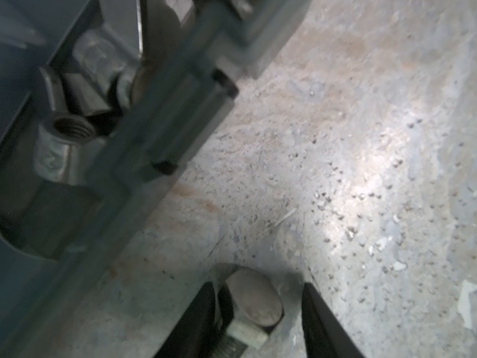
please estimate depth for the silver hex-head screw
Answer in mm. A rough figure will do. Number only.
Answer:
83
